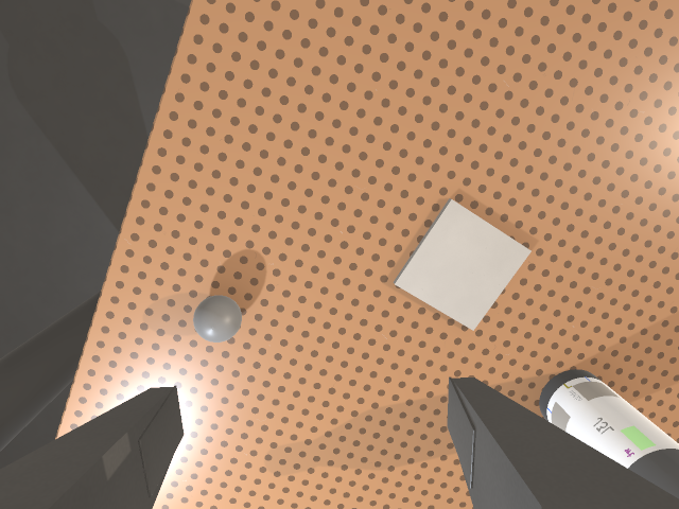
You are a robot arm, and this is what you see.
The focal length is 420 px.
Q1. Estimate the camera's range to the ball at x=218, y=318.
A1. 34 centimeters from the camera.

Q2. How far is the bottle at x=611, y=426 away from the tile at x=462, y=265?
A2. Somewhere around 17 centimeters.

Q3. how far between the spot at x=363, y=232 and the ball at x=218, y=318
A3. ~14 centimeters

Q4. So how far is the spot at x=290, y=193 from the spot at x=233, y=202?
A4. Estimated: 5 centimeters.

